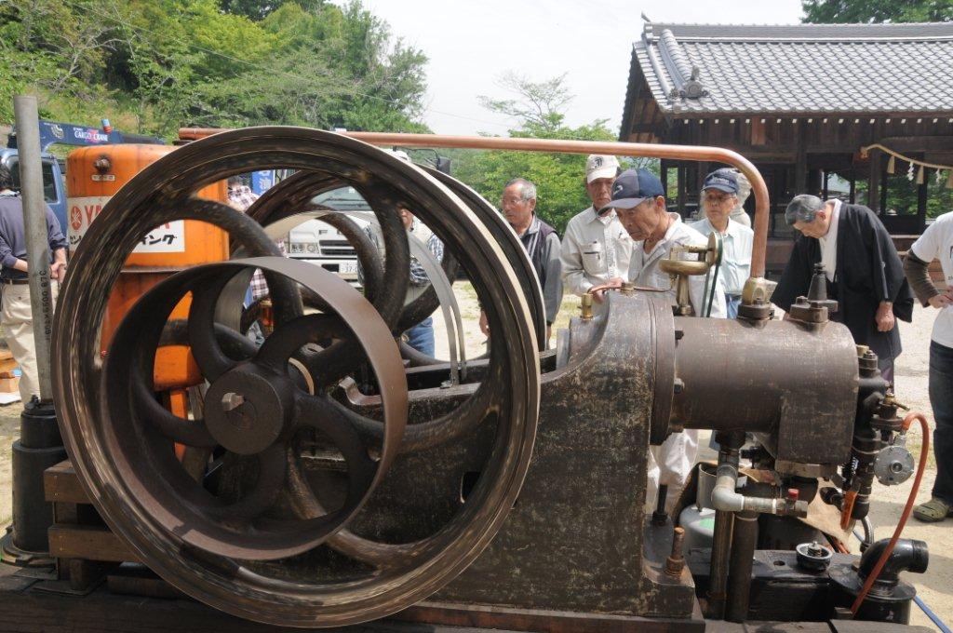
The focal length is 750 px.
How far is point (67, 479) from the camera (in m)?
1.766
